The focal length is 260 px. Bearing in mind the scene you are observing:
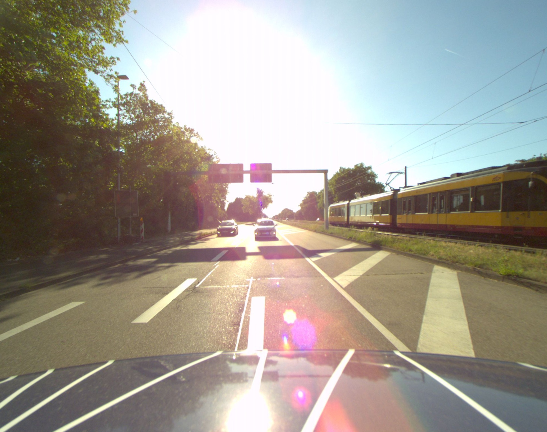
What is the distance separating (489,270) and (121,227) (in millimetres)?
18614

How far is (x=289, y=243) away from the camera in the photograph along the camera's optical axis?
17.3 metres

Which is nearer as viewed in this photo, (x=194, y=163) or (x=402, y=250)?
(x=402, y=250)

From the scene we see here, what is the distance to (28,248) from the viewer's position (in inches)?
417

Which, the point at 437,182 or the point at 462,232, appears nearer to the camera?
the point at 462,232

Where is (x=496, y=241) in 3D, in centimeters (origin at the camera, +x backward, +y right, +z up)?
(-1276, 1074, -122)

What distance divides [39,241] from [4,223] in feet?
5.07

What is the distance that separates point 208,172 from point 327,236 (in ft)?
43.0

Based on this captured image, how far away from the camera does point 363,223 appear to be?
2862 centimetres

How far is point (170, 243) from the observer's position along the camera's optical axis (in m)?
16.7

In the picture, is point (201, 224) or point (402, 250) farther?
point (201, 224)

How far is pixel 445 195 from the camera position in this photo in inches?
627

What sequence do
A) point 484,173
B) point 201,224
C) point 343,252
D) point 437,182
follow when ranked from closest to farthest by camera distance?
point 343,252
point 484,173
point 437,182
point 201,224

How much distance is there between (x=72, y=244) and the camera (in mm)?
11796

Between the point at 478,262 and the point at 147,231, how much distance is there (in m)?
20.3

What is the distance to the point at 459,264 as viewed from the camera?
725 cm

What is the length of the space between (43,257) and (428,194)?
2127cm

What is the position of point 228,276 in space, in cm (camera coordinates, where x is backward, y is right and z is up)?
(-753, -135, -180)

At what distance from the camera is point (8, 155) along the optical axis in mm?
7288

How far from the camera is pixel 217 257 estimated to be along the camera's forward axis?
435 inches

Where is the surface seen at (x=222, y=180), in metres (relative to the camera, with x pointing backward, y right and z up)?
(-26.27, -5.29, 3.64)

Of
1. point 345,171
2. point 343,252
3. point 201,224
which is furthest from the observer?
point 345,171

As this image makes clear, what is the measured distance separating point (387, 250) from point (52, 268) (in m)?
12.7
